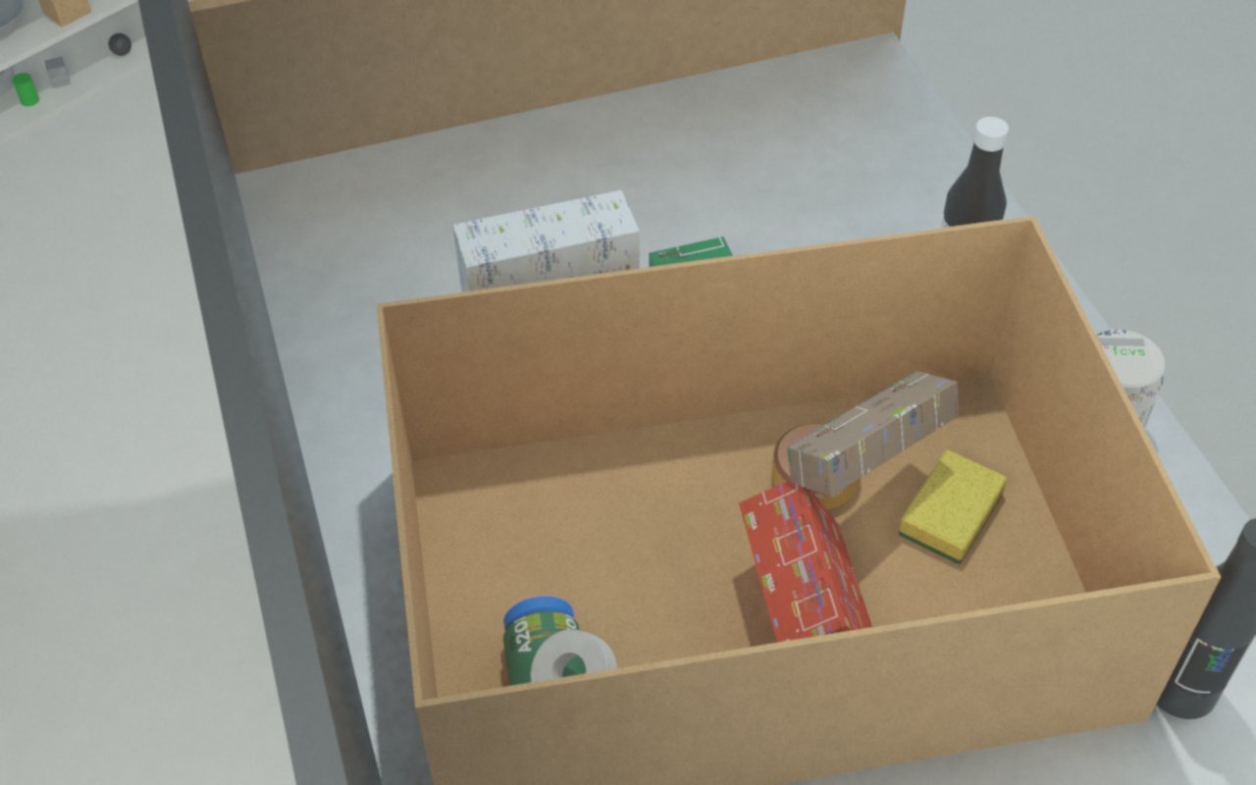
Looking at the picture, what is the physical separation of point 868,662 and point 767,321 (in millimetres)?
398

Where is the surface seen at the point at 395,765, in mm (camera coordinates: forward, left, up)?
(1281, 195, -314)

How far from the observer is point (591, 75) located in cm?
182.9

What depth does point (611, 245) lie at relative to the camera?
1414mm

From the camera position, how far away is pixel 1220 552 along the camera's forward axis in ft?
4.632

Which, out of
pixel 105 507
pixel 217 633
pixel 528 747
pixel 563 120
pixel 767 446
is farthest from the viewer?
pixel 105 507

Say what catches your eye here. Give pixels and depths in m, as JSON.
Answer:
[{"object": "box", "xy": [803, 564], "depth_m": 1.282}]

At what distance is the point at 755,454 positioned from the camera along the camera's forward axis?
1489mm

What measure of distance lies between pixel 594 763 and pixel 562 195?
760 millimetres

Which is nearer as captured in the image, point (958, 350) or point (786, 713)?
point (786, 713)

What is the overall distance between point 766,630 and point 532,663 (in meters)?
0.224

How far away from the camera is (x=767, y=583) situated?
1.289m

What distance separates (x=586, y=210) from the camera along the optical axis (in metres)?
1.428

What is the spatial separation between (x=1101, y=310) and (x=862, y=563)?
122.8 centimetres

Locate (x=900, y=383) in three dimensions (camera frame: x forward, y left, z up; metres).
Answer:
(1.395, -0.250, 0.009)

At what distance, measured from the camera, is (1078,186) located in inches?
104.60

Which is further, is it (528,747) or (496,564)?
(496,564)

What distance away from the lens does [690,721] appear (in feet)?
3.796
